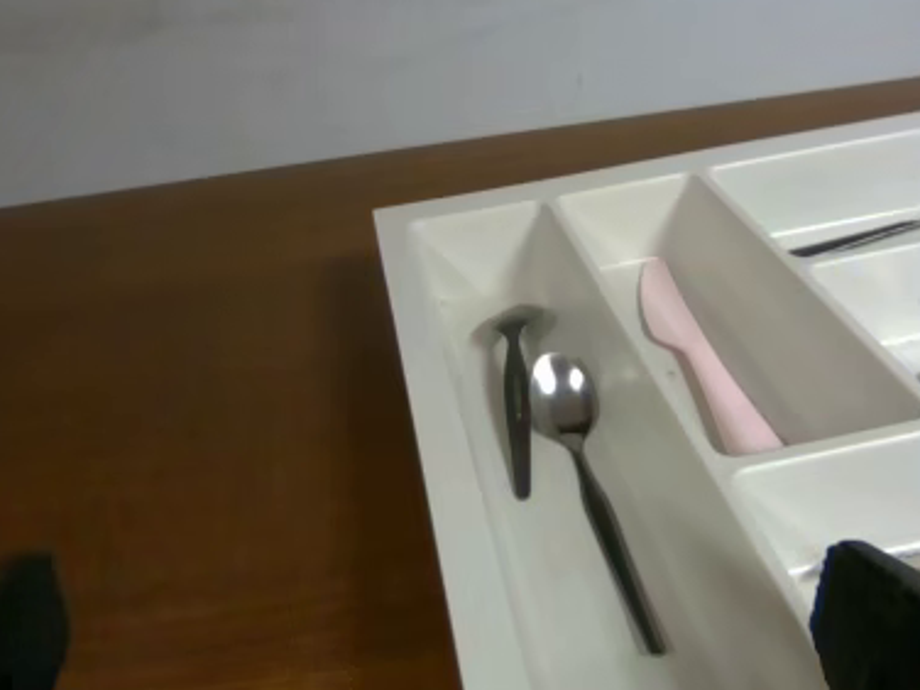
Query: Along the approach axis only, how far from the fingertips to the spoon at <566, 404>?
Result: 21.1 cm.
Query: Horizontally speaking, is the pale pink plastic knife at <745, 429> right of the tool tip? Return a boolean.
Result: True
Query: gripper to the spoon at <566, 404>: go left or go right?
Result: Right.
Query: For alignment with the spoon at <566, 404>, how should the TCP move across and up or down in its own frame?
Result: Right: 5.1 cm / down: 11.1 cm.
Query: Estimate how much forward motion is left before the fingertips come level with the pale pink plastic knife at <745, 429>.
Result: 20.2 cm.
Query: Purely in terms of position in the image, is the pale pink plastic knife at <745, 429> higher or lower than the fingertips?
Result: Higher.
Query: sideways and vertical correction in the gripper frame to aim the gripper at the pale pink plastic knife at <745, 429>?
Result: Right: 12.4 cm / down: 11.7 cm.
